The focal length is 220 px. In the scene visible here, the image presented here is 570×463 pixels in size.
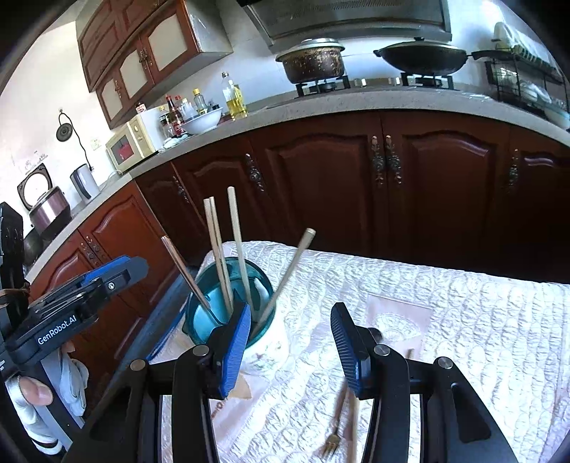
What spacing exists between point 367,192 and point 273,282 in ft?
1.378

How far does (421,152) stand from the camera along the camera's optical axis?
0.456m

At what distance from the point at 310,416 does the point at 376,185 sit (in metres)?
0.583

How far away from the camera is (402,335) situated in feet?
0.865

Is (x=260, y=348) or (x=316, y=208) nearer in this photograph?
(x=260, y=348)

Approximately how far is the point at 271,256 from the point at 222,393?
0.335 meters

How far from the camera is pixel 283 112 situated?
502mm

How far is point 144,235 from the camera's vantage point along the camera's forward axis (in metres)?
1.038

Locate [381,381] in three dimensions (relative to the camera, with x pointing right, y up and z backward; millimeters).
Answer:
(32, -45, -62)

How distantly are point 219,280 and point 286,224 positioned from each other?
56.2 cm

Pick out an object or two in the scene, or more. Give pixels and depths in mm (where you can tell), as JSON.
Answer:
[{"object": "white quilted cloth", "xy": [445, 321], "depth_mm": 239}, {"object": "chopstick-filled holder", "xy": [228, 313]}, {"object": "fork", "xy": [333, 440]}, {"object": "bench", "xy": [481, 321]}]

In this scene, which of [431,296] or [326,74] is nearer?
[431,296]

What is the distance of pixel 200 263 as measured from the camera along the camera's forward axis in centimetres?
128.2

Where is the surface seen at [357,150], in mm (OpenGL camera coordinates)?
(191, 280, -530)

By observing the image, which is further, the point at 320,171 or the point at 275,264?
the point at 320,171

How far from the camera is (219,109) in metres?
0.685

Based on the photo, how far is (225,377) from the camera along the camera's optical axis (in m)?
0.070

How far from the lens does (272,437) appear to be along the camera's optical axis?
0.686ft
